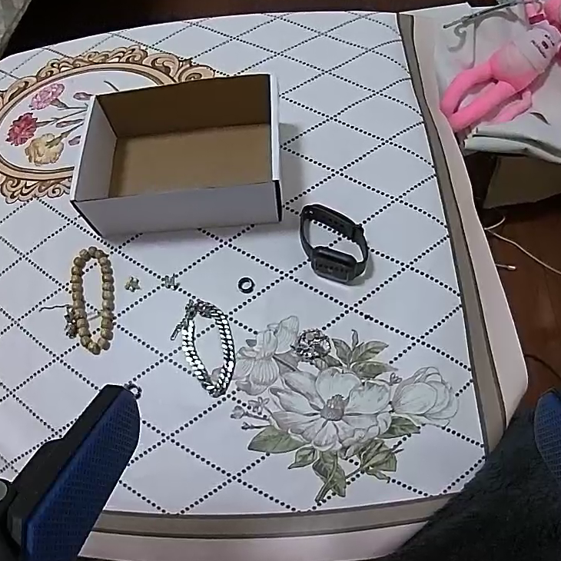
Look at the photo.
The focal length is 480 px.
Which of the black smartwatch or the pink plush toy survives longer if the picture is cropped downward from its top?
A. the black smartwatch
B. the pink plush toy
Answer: A
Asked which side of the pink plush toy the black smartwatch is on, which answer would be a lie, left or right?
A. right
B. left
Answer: A
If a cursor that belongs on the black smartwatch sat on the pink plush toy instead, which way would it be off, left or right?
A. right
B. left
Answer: A
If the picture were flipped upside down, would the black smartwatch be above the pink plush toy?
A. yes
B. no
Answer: A
